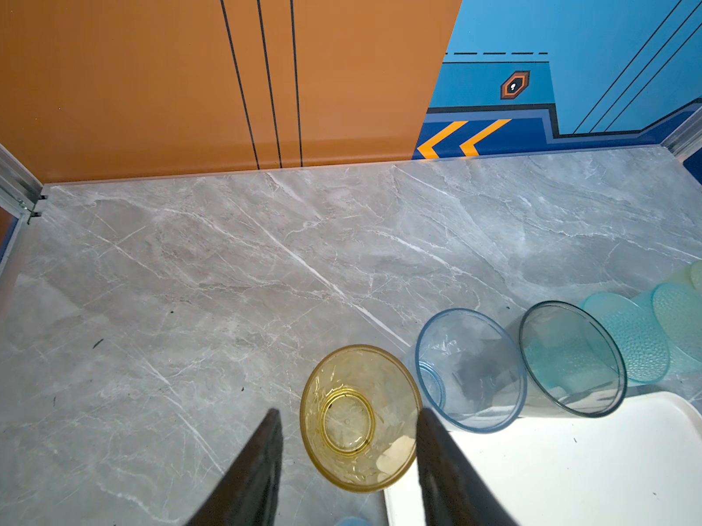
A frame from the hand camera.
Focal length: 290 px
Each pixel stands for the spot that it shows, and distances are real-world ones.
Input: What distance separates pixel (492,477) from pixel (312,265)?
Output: About 30.0 centimetres
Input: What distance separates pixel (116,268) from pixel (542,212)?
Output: About 63.4 centimetres
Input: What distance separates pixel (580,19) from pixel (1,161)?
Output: About 80.4 centimetres
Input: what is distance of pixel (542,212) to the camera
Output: About 48.8 centimetres
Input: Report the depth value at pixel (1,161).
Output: About 39.5 centimetres
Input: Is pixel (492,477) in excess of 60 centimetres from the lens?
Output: No
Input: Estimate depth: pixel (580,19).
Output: About 39.4 centimetres
